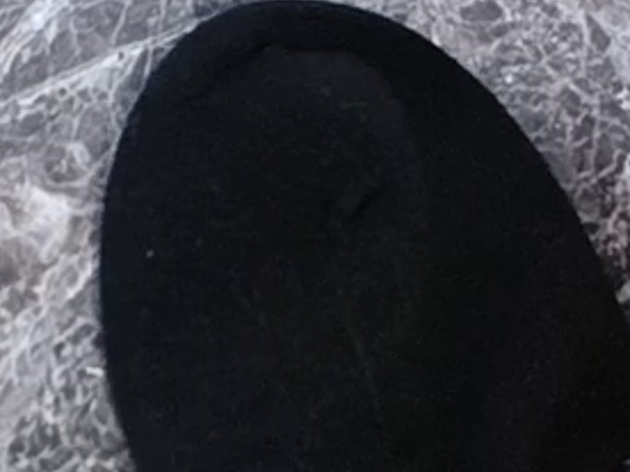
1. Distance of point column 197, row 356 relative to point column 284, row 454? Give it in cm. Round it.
2 centimeters
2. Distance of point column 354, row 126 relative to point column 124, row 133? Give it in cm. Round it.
3 centimeters
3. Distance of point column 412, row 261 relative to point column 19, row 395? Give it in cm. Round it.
6 centimeters
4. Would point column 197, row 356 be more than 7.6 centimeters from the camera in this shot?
Yes
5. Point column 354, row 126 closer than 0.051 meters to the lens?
No
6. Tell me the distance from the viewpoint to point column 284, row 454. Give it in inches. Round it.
4 inches
